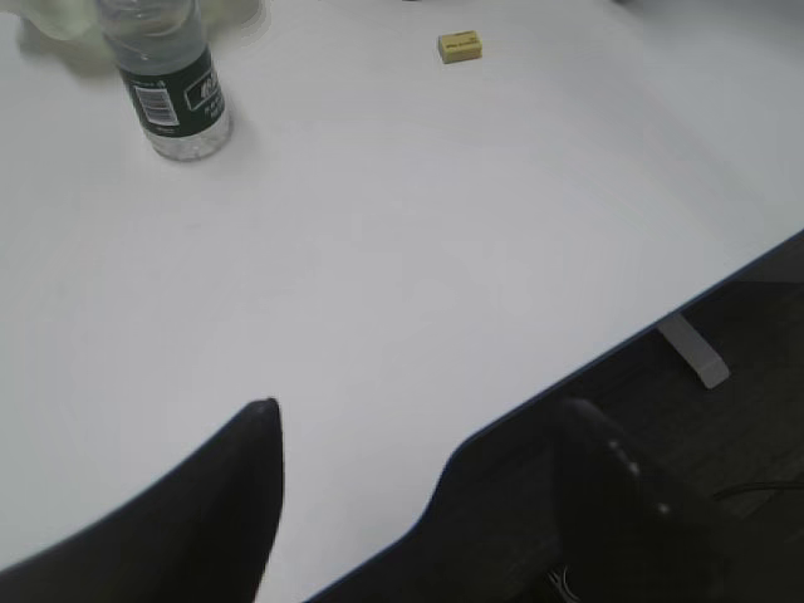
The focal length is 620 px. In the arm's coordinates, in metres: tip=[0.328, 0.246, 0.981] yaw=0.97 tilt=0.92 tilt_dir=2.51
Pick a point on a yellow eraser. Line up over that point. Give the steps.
Yellow eraser: at (456, 47)
Going straight down, the gripper lands at: (392, 579)
Offset right in the picture ≈ 0.044 m
Offset up in the picture ≈ 0.383 m
Picture right, in the arm's axes = (cos(yaw), sin(yaw)) = (cos(0.97), sin(0.97)) = (0.565, 0.825)
Picture up, in the arm's axes = (-sin(yaw), cos(yaw)) = (-0.825, 0.565)
Move = offset right × picture right + offset up × picture up = 0.044 × (0.565, 0.825) + 0.383 × (-0.825, 0.565) = (-0.291, 0.253) m
Target = tip + move = (0.328, 0.246) + (-0.291, 0.253) = (0.037, 0.499) m
Distance to move = √((-0.291)² + 0.253²) = 0.386 m
Lined up before moving (within 0.02 m)? 0.386 ≥ 0.02, so no
